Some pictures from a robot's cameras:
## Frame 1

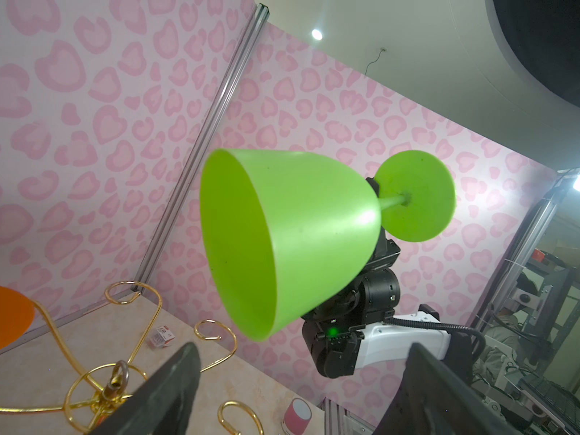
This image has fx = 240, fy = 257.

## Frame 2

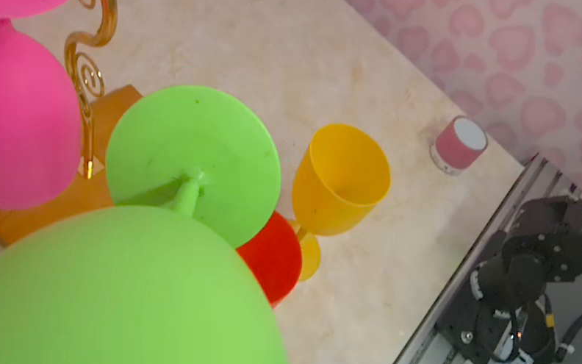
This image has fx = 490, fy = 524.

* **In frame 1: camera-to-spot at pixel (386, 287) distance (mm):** 333
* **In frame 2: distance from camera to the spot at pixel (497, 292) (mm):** 589
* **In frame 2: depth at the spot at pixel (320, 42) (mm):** 793
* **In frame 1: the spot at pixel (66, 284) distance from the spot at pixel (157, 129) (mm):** 406
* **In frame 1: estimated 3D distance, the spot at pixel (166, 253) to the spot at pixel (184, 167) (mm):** 286
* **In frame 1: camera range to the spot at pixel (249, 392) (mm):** 674
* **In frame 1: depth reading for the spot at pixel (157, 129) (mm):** 638
